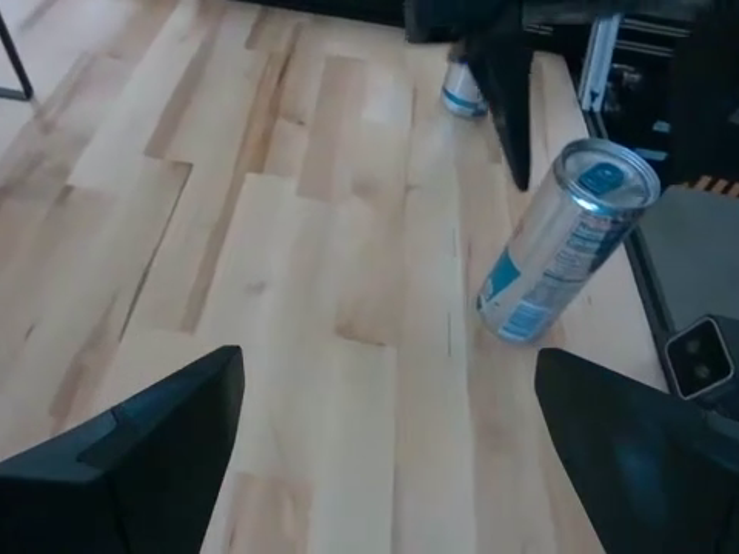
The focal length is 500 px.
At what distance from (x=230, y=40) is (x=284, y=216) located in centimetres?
25.6

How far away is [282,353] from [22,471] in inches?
10.39

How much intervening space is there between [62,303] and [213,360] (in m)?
0.273

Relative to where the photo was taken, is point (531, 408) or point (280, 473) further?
point (531, 408)

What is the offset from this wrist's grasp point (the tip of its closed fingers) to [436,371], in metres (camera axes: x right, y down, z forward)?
(0.038, 0.041, 0.217)

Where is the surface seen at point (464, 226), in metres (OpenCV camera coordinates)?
(0.076, -0.040, 0.409)

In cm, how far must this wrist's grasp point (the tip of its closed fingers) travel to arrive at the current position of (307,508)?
19.1

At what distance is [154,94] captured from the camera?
451 mm

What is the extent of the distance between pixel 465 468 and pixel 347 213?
0.208 metres

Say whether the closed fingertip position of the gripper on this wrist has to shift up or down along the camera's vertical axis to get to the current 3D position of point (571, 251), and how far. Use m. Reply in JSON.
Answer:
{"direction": "up", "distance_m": 0.034}

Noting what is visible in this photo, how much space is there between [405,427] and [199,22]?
48.2 centimetres

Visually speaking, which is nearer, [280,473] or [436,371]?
[280,473]

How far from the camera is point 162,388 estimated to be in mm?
81

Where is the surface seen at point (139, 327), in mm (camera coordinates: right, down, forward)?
(-148, 32, 312)

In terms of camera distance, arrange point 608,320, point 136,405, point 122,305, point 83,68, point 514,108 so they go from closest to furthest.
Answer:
point 136,405
point 514,108
point 122,305
point 608,320
point 83,68

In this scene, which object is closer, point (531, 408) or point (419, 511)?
point (419, 511)

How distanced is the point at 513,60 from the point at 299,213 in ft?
0.689

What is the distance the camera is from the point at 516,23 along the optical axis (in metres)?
0.215

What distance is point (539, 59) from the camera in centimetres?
59.3

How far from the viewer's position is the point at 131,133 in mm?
415

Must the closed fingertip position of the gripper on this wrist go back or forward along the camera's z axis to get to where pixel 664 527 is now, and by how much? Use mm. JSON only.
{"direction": "back", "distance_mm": 37}

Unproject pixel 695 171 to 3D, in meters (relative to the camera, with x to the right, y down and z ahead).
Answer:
(0.156, -0.050, 0.245)

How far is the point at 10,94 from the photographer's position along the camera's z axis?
42.0 centimetres

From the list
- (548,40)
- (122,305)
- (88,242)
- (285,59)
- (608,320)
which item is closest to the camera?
(122,305)

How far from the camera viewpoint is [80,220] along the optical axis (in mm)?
353

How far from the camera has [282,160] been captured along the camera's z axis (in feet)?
1.389

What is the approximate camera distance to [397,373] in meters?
0.322
